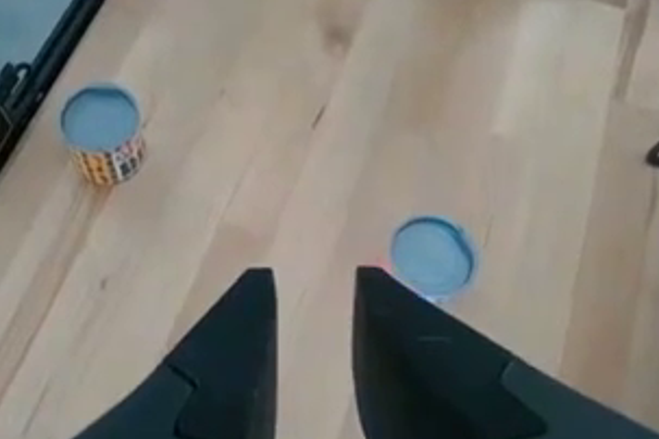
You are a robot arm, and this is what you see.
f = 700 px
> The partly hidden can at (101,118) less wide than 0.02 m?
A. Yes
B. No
B
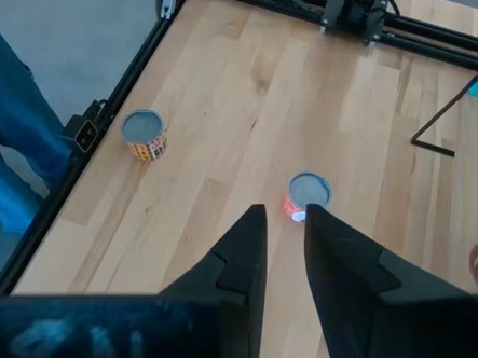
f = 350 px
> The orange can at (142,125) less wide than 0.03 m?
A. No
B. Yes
A
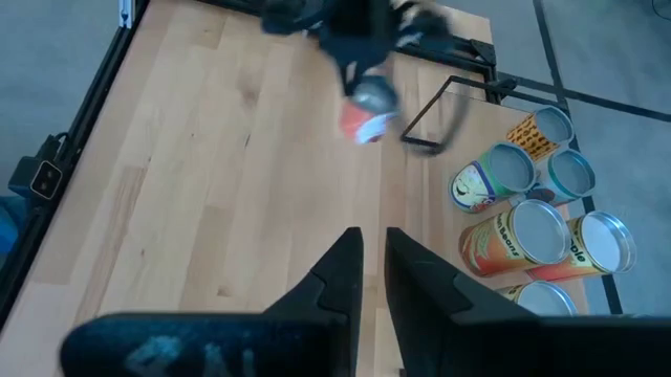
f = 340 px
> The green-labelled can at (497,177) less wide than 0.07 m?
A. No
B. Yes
B
